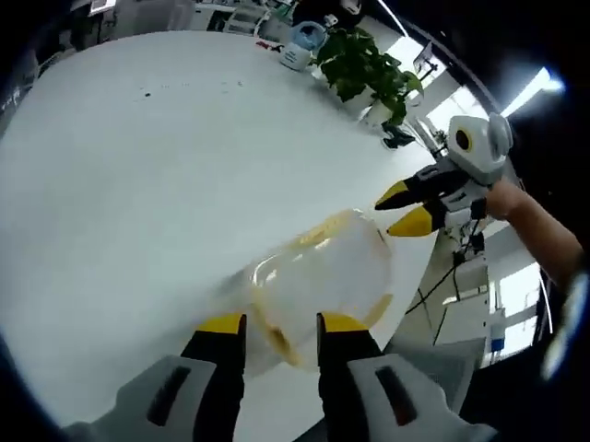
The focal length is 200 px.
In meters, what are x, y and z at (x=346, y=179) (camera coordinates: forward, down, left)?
(0.374, -0.088, -0.110)

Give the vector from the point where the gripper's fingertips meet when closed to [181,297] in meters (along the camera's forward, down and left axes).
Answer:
(0.039, 0.024, 0.107)

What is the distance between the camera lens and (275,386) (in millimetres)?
163

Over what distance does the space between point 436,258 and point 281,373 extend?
2.798 m

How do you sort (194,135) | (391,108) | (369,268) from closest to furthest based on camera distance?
1. (194,135)
2. (369,268)
3. (391,108)

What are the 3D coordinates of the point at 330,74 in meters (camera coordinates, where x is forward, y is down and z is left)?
(0.507, -0.501, -0.132)

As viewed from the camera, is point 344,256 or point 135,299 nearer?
point 135,299

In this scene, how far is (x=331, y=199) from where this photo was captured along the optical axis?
0.327 meters

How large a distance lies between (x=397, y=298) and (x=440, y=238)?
3033mm

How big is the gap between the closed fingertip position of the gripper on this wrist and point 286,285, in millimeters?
100

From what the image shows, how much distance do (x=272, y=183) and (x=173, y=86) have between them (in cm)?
29.9

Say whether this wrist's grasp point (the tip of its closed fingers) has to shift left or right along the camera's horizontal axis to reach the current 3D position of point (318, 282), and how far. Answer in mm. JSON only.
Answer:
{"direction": "right", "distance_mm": 38}

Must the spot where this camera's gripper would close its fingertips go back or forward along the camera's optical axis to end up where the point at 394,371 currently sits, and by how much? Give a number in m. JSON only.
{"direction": "back", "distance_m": 0.077}

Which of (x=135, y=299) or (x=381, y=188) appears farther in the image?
(x=381, y=188)

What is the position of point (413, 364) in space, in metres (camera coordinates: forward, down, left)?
(0.213, 0.235, -0.204)

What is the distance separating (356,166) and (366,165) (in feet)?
0.166

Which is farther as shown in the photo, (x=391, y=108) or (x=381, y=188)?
(x=391, y=108)

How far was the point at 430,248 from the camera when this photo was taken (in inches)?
18.93

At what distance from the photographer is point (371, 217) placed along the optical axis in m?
0.367

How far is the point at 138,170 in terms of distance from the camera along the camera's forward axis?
18.5 centimetres

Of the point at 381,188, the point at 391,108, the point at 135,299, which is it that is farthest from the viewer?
the point at 391,108

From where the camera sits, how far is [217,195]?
0.749 feet

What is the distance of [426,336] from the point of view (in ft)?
4.756

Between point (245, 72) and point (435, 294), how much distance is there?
267.8 cm

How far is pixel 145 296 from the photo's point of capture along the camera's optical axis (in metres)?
0.144

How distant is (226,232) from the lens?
0.216m

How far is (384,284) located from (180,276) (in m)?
0.320
